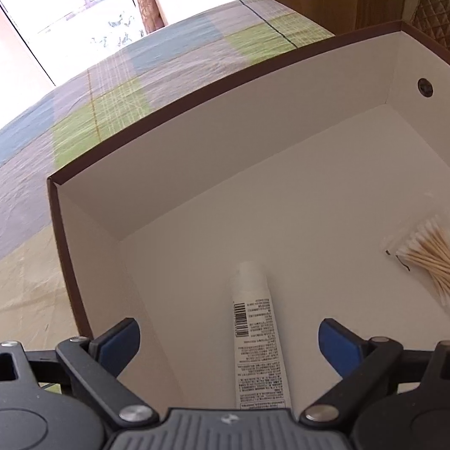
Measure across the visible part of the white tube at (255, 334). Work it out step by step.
Real size: about 3.3 cm
Opposite edges: (234, 336), (277, 334)
Apparent size = sqrt((277 - 234)^2 + (336 - 334)^2) = 43 px
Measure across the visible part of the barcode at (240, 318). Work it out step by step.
Real size: about 2.6 cm
Opposite edges: (239, 303), (242, 336)
Apparent size = sqrt((242 - 239)^2 + (336 - 303)^2) = 33 px
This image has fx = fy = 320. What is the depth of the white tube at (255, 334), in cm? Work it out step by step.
Distance = focal length * real size / apparent size = 320 * 3.3 / 43 = 24.6 cm
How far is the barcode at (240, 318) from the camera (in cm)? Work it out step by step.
Distance = focal length * real size / apparent size = 320 * 2.6 / 33 = 25.2 cm
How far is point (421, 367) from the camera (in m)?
0.084
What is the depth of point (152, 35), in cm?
45.1
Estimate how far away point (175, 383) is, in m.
0.239
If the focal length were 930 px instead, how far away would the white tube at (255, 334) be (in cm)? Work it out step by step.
Distance = focal length * real size / apparent size = 930 * 3.3 / 43 = 71.4 cm
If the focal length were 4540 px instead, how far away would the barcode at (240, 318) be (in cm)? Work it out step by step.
Distance = focal length * real size / apparent size = 4540 * 2.6 / 33 = 357.7 cm
